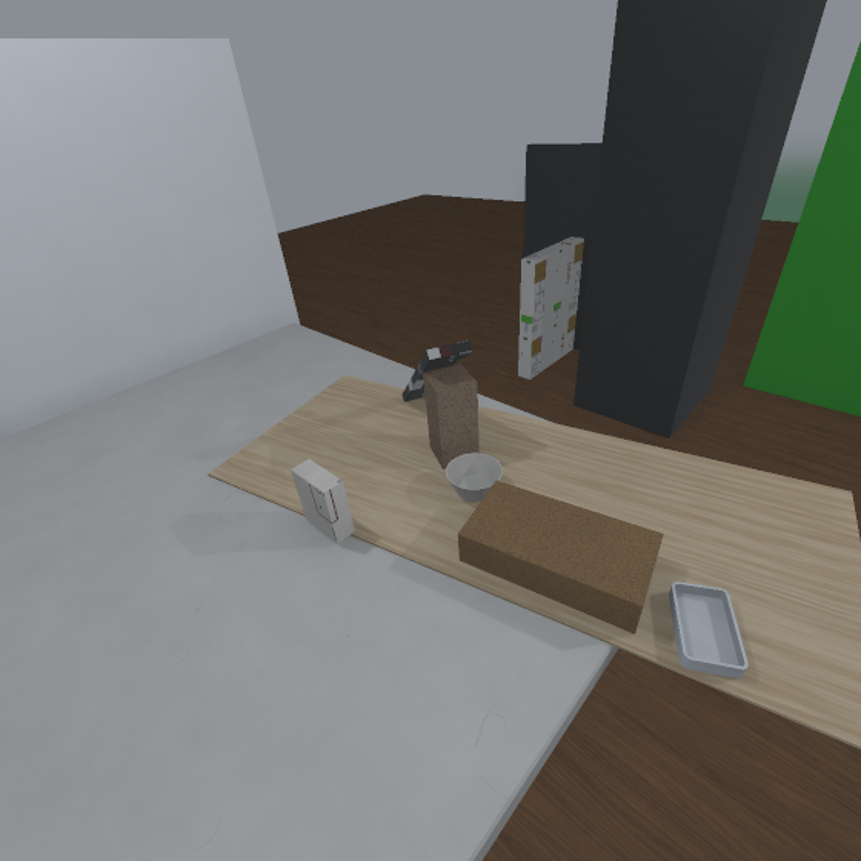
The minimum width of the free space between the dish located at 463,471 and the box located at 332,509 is 102 mm.
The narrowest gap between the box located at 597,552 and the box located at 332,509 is 109 mm.
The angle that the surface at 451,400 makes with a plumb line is 0 deg.
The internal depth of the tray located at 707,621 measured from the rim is 10 mm.
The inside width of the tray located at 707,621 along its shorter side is 36 mm.
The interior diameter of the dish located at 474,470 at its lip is 56 mm.
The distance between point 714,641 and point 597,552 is 99 mm.
